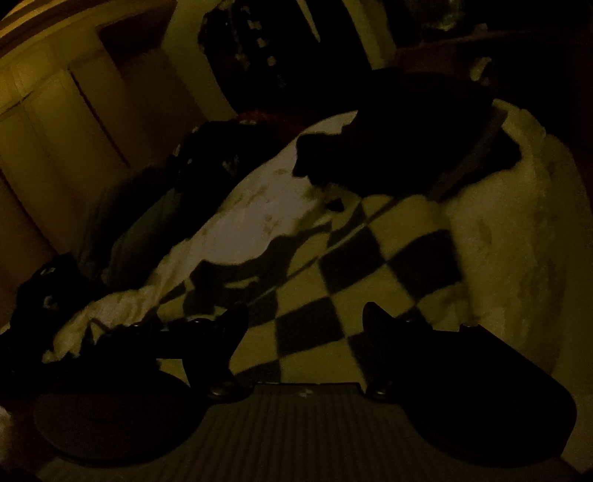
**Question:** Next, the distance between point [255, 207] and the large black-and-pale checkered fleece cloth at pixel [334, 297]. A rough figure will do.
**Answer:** approx. 254 mm

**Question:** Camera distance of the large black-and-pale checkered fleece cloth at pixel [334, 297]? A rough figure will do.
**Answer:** approx. 201 mm

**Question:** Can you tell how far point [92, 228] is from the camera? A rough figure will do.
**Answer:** approx. 507 mm

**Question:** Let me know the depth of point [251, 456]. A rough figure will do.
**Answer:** approx. 38 mm

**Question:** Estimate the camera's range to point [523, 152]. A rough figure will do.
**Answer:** approx. 229 mm

